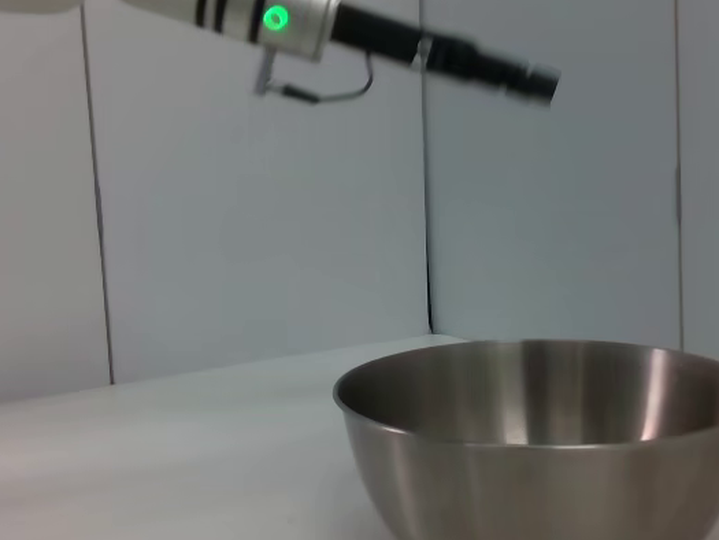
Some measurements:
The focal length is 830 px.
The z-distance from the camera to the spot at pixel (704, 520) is 383 mm.
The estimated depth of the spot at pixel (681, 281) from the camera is 736 mm.
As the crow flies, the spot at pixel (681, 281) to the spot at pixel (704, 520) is 389 mm.
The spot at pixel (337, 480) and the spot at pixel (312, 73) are 565 mm apart.
